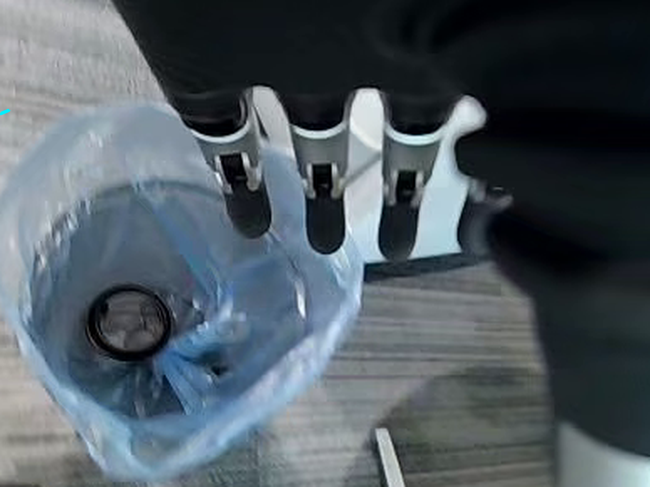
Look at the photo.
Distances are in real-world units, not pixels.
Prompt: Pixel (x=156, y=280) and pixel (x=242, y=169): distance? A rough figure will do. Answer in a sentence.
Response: My estimate is 45 cm.

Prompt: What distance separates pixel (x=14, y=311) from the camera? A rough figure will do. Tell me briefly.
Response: Depth: 34 cm.

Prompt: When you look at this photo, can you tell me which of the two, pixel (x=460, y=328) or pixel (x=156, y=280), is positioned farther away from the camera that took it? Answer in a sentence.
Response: Pixel (x=460, y=328) is more distant.

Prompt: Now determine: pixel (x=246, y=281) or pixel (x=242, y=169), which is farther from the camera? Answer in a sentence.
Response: The farther one is pixel (x=246, y=281).

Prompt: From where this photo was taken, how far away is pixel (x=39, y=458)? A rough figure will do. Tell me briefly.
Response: Maybe 55 cm.

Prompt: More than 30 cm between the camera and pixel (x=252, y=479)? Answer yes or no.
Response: yes

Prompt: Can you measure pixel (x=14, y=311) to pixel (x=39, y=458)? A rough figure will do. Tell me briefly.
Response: Roughly 29 cm in a straight line.

